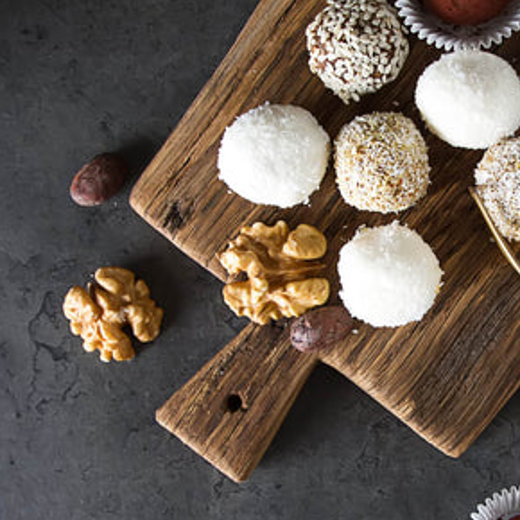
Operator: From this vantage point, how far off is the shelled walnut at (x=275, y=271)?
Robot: Roughly 43.6 cm
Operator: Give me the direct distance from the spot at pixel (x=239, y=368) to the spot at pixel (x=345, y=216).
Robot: Roughly 6.0 cm
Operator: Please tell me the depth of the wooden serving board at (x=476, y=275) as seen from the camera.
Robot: Roughly 44.7 cm
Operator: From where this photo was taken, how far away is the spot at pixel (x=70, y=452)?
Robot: Roughly 47.3 cm
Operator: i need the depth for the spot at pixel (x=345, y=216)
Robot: Roughly 44.2 cm
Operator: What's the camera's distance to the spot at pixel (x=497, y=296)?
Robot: Roughly 44.8 cm
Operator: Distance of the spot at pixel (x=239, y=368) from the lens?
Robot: Roughly 45.2 cm
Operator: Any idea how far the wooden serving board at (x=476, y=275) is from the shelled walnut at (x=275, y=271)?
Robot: Roughly 6.4 cm
